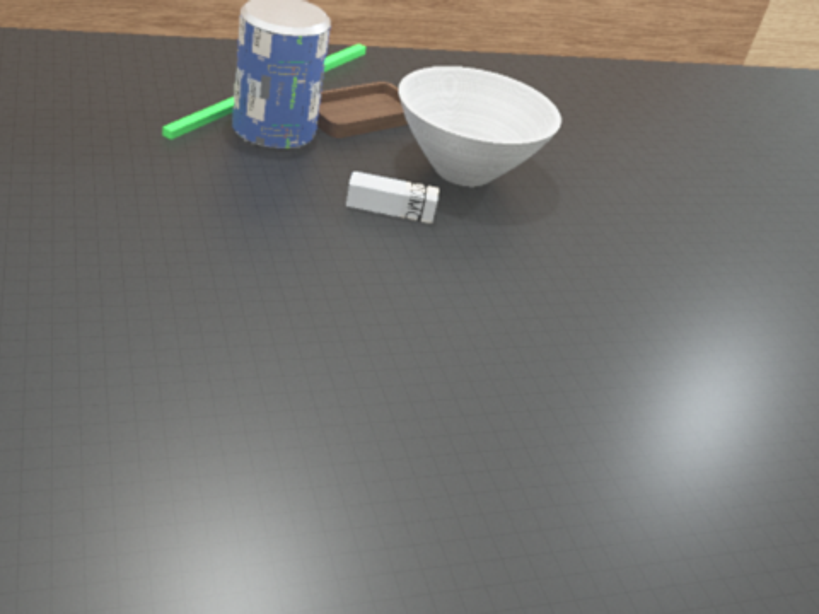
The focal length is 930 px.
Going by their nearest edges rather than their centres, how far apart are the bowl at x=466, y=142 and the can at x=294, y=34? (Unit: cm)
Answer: 6.6 cm.
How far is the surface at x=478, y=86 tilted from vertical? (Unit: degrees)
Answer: 25 degrees.
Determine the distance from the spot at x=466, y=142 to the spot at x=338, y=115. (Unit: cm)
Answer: 17.6 cm.
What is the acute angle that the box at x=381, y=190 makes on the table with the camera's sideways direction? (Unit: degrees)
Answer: 5 degrees.
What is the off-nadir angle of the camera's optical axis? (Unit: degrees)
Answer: 53 degrees.
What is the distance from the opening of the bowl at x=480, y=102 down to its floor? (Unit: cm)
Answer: 6.3 cm.
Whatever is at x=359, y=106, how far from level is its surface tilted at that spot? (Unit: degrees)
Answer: 1 degree.
